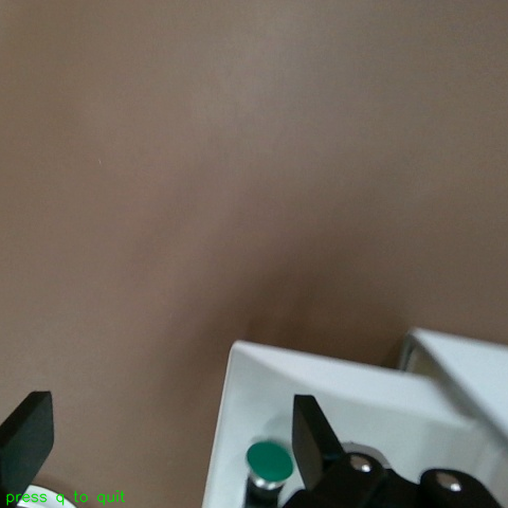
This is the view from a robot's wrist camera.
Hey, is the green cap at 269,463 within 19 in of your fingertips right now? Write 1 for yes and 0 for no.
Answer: 1
